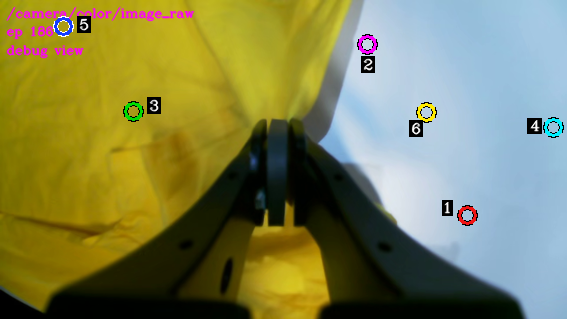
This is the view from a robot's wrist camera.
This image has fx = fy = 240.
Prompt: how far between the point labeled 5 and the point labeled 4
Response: ~37.8 cm.

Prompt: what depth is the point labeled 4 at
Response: ~15.7 cm.

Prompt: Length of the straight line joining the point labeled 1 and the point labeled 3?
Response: ~27.0 cm.

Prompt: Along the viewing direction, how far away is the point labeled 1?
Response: ~17.6 cm.

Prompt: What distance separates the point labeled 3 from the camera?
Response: ~19.8 cm.

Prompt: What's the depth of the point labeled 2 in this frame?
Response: ~17.0 cm.

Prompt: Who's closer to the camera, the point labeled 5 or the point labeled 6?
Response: The point labeled 6.

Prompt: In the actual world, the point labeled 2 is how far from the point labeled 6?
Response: ~6.3 cm.

